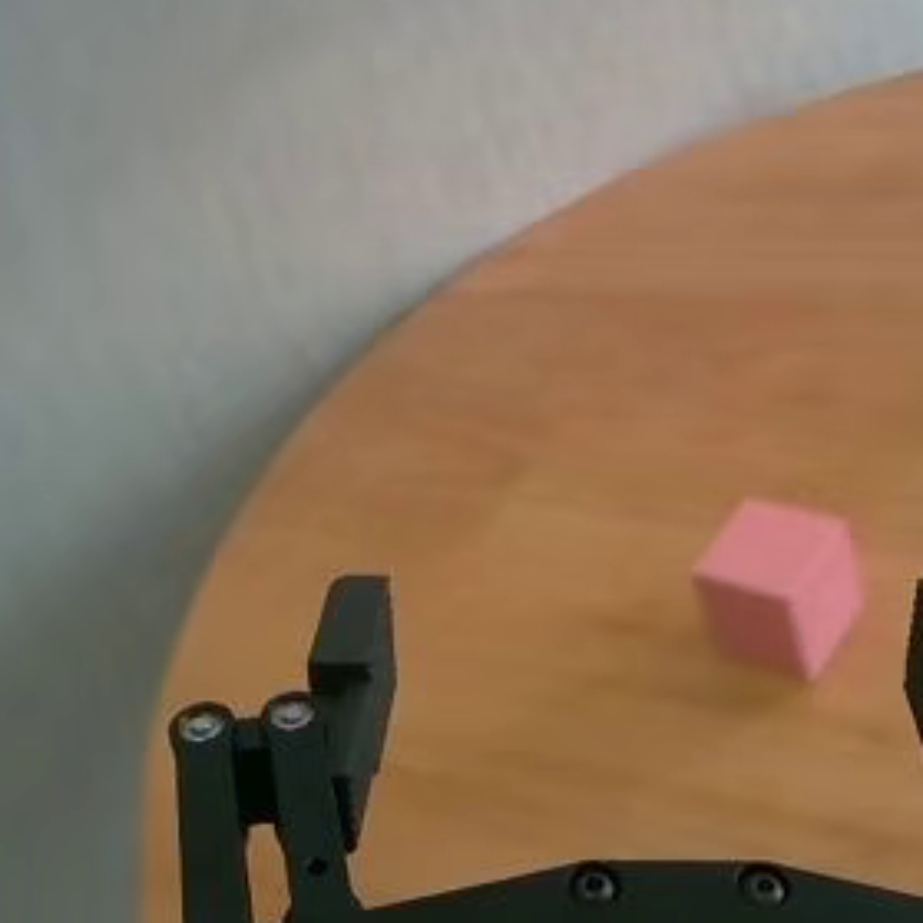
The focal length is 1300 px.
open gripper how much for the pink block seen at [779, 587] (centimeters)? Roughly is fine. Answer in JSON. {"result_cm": 4}
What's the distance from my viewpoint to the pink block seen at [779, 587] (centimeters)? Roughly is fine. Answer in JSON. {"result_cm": 32}
